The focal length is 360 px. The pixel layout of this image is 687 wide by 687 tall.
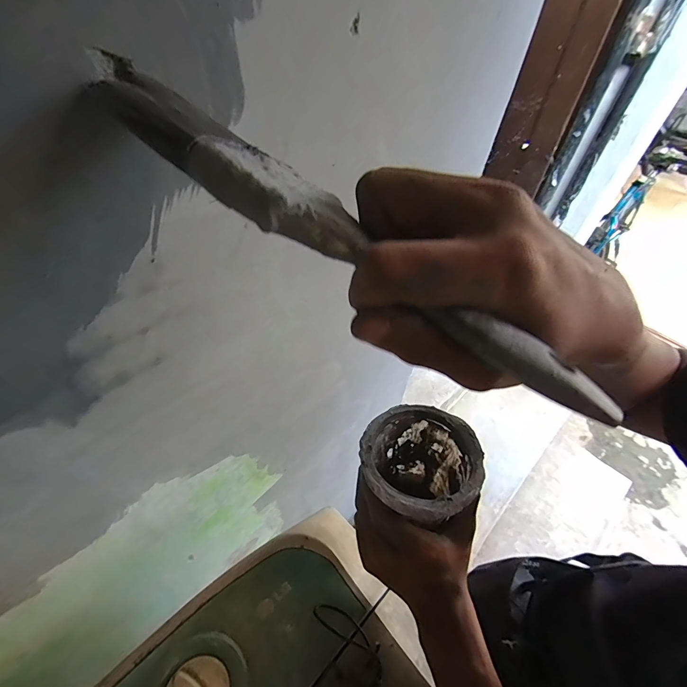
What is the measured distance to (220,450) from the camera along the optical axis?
0.409 m

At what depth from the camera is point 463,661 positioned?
282 mm

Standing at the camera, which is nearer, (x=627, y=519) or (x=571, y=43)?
(x=571, y=43)

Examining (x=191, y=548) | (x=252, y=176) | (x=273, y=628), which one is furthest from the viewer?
(x=191, y=548)

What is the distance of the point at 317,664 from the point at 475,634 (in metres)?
0.138

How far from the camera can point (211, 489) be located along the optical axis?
43.9 cm

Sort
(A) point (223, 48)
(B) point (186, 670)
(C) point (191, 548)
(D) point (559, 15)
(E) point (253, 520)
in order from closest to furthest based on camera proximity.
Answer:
(A) point (223, 48) → (B) point (186, 670) → (C) point (191, 548) → (E) point (253, 520) → (D) point (559, 15)

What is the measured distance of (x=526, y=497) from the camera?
1.434m

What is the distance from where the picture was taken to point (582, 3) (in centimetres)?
89.3

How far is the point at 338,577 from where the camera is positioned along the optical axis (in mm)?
343

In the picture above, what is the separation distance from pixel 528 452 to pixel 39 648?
133.3cm

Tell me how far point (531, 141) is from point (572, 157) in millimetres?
131

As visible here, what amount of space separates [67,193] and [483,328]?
202mm

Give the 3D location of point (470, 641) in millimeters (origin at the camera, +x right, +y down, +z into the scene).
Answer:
(102, 239, 286)

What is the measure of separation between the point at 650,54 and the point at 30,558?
1.500m

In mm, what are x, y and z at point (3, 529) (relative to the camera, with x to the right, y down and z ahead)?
(-243, 133, 254)

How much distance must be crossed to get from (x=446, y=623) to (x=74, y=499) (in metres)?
0.318

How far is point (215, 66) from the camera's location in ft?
0.608

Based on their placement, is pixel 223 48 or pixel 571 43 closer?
pixel 223 48

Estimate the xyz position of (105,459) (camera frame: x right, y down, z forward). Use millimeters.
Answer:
(-192, 94, 288)

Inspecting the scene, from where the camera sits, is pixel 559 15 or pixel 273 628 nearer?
pixel 273 628

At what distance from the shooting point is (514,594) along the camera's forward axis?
434 mm

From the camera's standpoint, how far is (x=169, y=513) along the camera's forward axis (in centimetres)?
40.2
